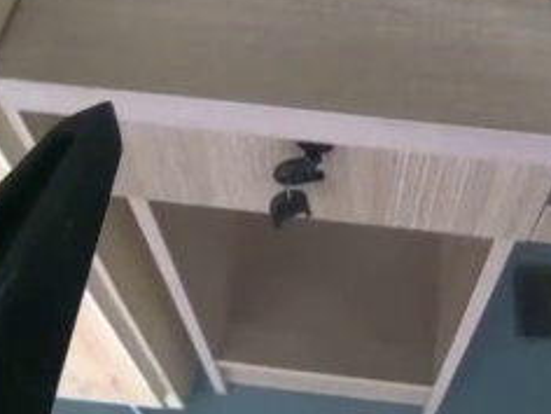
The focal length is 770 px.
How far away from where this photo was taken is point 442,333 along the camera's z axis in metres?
0.85

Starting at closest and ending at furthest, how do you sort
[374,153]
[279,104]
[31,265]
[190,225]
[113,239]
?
[31,265]
[279,104]
[374,153]
[113,239]
[190,225]

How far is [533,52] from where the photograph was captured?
40.7cm

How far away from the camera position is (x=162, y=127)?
17.65 inches

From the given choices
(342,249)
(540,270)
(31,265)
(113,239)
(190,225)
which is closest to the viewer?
(31,265)

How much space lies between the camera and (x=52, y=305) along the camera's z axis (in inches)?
4.07

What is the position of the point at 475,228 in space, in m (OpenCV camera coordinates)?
(0.135, 0.015, 0.504)

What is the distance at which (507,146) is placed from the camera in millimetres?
391

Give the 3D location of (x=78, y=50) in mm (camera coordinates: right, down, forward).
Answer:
(-105, -84, 419)

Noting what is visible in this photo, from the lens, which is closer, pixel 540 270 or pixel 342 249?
pixel 342 249

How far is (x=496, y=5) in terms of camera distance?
0.42 meters

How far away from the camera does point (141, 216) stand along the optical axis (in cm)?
59.8

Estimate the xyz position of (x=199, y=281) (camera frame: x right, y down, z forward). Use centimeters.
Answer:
(-7.2, 7.5, 77.8)

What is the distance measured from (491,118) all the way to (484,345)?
2.394 feet

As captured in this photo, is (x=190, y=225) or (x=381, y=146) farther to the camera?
(x=190, y=225)

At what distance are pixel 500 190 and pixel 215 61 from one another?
0.620 ft

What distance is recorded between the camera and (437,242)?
3.165ft

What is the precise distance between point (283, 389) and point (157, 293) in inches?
12.10

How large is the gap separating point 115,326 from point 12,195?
639 millimetres

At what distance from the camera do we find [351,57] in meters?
0.41

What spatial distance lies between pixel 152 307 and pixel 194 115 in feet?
1.36

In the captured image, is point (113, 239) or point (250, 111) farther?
point (113, 239)
